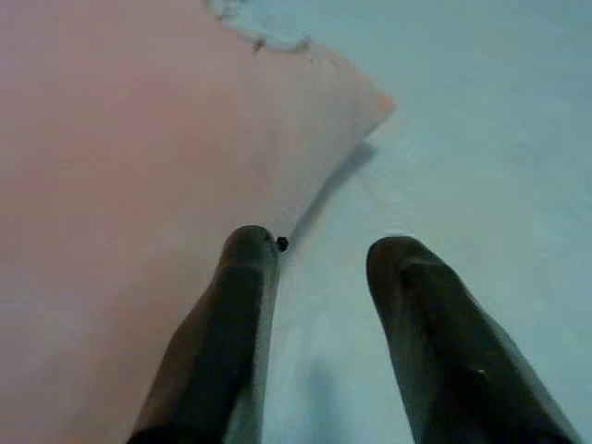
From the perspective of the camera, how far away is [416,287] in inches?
2.86

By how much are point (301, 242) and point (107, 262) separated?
0.402ft

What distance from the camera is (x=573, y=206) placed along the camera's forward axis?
29.3cm

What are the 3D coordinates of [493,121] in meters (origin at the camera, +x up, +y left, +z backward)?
(0.096, -0.195, -0.367)

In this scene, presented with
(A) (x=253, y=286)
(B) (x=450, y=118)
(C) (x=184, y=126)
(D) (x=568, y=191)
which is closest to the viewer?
(A) (x=253, y=286)

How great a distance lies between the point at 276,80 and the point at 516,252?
19.9cm

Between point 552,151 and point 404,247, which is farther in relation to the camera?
point 552,151

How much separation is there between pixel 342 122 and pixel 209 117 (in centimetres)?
9.3

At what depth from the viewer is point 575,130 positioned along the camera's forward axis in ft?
1.200

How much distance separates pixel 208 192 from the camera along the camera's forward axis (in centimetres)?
18.1

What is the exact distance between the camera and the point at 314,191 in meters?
0.251

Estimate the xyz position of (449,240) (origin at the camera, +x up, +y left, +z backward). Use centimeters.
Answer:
(-1.5, -10.6, -25.9)

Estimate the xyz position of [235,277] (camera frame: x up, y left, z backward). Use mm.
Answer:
(-11, 12, -72)

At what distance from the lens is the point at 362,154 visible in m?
0.316

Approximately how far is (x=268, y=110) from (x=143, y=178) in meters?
0.088

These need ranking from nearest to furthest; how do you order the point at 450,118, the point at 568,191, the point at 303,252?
1. the point at 303,252
2. the point at 568,191
3. the point at 450,118

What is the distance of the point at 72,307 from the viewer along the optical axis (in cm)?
13.8

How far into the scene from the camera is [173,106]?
197 mm

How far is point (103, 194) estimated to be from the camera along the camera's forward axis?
0.159 m

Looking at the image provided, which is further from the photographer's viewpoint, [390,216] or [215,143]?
[390,216]

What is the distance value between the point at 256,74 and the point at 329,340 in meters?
0.159

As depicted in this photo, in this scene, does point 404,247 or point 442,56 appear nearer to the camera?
point 404,247

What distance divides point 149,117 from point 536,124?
1.195ft
